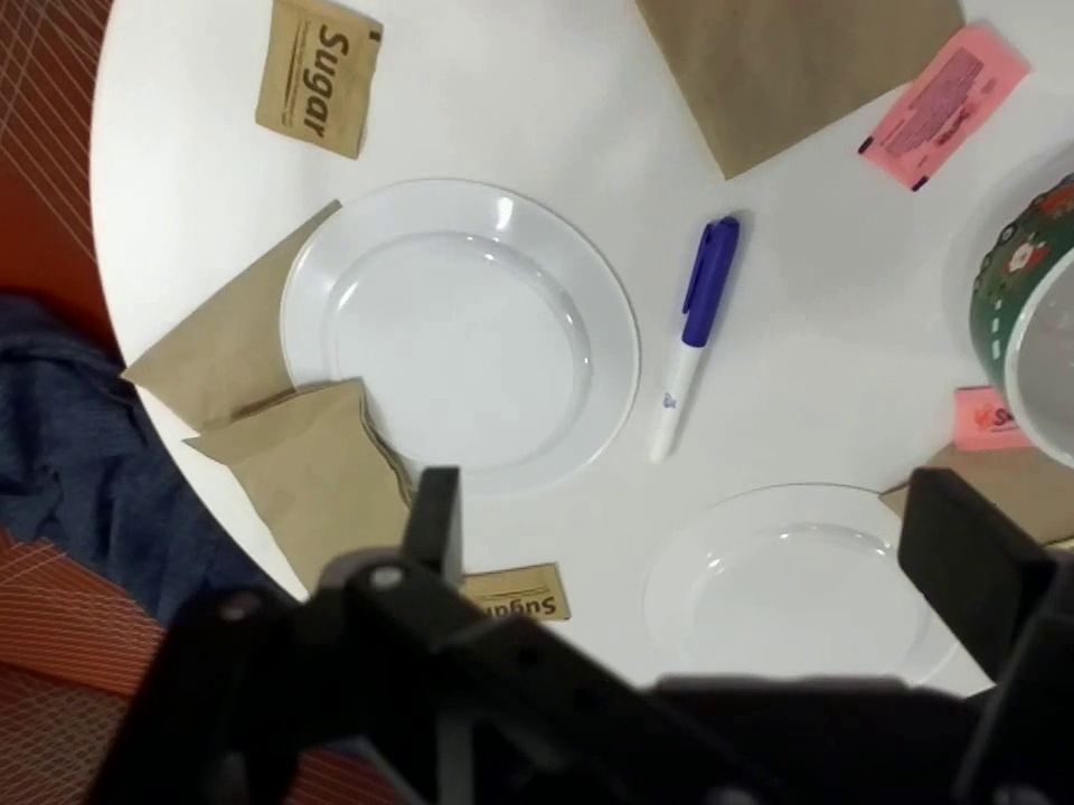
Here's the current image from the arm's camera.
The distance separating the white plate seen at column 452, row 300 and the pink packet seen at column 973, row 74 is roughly 246 millimetres.
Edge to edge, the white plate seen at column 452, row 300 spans 186 millimetres.
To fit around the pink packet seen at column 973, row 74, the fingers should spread 34 millimetres.
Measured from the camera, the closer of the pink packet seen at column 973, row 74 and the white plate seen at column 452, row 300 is the pink packet.
